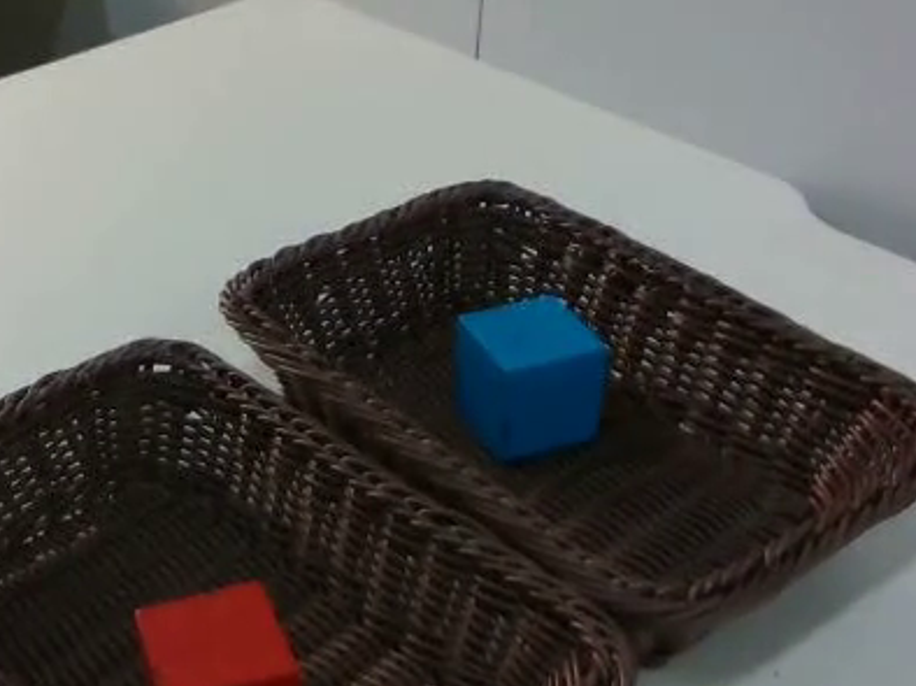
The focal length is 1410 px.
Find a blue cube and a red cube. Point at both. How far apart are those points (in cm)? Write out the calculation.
Blue cube: pixel (533, 375), depth: about 61.3 cm
Red cube: pixel (219, 682), depth: about 48.1 cm
Gap in the image plane: about 17.5 cm
Depth gap = 61.3 - 48.1 = 13.2 cm
Straight-line distance = sqrt(gap in the image plane^2 + depth gap^2) = sqrt(17.5^2 + 13.2^2) = 21.9 cm
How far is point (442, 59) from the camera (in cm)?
103.9
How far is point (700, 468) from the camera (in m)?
0.638
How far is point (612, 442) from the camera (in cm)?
65.3
